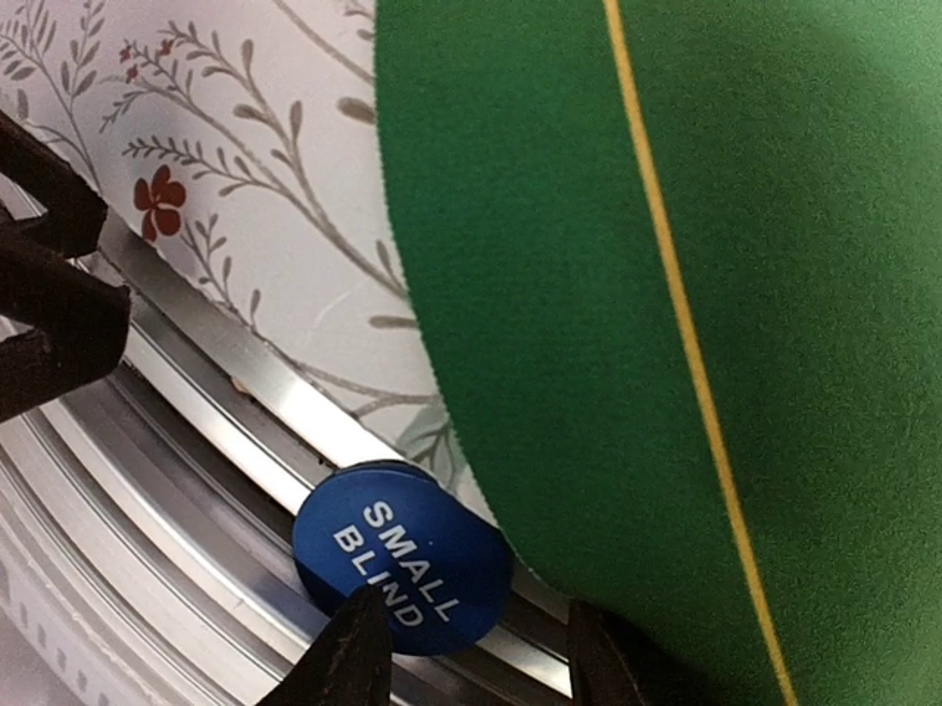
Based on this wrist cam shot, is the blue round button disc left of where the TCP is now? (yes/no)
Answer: yes
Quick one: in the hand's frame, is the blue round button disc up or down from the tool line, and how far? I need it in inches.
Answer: 0.5 up
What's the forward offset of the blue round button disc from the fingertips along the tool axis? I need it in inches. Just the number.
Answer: 0.4
